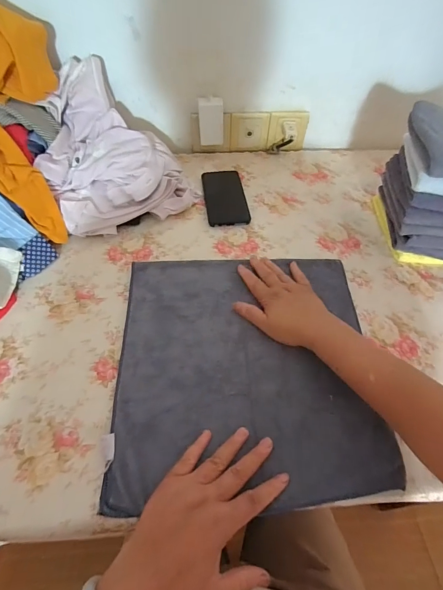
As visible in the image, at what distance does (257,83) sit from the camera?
663 millimetres

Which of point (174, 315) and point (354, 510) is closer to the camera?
point (174, 315)

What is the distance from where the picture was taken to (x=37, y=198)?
0.51 meters

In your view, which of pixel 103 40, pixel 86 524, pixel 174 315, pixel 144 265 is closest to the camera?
pixel 86 524

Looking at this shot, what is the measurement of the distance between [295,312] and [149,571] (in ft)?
1.00

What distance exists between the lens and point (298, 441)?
373 mm

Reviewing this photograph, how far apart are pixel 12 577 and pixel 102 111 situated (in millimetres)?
1160

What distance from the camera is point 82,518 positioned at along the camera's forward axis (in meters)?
0.33

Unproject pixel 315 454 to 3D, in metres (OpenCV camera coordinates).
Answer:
(0.107, 0.181, 0.367)

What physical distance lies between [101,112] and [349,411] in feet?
2.13

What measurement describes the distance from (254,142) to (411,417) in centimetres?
64.3

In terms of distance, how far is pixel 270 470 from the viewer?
0.36m

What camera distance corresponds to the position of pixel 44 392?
0.41m

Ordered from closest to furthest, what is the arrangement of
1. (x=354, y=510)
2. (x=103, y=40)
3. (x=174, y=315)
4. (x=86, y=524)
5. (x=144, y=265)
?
(x=86, y=524) < (x=174, y=315) < (x=144, y=265) < (x=103, y=40) < (x=354, y=510)

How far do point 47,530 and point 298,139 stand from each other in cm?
80.1

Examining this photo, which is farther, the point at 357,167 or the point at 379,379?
the point at 357,167

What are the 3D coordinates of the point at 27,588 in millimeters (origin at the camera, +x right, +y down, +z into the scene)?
(-511, 774, 855)

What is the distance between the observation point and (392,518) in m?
0.99

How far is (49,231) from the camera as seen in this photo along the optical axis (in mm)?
531

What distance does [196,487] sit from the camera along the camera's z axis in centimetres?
32.4

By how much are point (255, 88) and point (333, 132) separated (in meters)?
0.21

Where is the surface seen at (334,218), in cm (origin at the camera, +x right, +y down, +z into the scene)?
(21.3, -14.3, 61.1)

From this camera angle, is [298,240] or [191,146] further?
[191,146]
